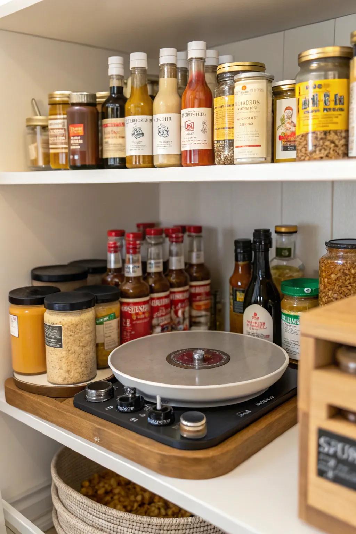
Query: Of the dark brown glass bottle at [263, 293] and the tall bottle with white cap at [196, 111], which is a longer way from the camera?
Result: Looking at the dark brown glass bottle at [263, 293] and the tall bottle with white cap at [196, 111], the one further back is the dark brown glass bottle.
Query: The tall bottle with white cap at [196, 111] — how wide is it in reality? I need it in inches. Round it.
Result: The real-world width of the tall bottle with white cap at [196, 111] is close to 2 in.
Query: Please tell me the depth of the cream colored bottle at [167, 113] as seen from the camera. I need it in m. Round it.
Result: From the viewpoint of this photo, the cream colored bottle at [167, 113] is 1.24 m away.
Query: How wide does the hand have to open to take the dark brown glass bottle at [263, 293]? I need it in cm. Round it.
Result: A gripper closing on the dark brown glass bottle at [263, 293] needs an opening of about 6 cm.
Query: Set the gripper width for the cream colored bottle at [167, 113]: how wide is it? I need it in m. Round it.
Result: The physical width of the cream colored bottle at [167, 113] comes out to 0.04 m.
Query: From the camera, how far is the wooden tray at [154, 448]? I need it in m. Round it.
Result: The wooden tray at [154, 448] sits 1.12 m from the camera.
